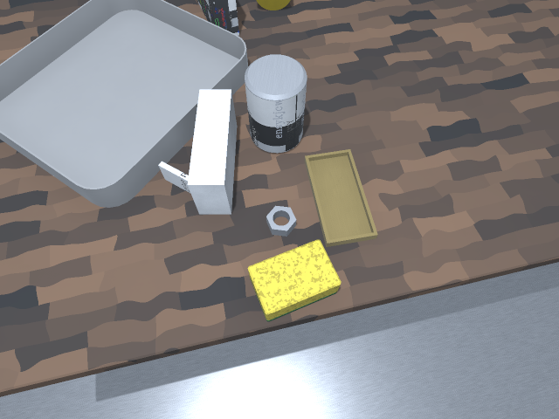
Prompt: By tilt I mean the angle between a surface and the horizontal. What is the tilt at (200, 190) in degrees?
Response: 90 degrees.

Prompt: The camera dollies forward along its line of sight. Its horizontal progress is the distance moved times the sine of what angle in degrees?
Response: 28 degrees.

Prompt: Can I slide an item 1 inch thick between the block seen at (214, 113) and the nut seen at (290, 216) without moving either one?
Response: Yep.

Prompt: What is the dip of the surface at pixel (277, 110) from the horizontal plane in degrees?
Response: 90 degrees.

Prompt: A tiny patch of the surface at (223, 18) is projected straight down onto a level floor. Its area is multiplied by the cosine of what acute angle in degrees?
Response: 90 degrees.

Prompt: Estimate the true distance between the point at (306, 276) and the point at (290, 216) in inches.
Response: 3 inches.

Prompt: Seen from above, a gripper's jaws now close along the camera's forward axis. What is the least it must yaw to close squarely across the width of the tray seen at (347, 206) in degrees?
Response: 80 degrees.

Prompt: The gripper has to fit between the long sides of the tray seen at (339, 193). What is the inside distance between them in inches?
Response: 2 inches.

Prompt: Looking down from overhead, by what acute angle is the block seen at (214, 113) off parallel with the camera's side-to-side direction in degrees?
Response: 90 degrees.

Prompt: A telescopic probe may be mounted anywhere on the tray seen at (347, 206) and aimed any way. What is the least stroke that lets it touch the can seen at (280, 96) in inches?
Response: 1 inch.

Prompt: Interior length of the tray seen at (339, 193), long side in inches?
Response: 5 inches.

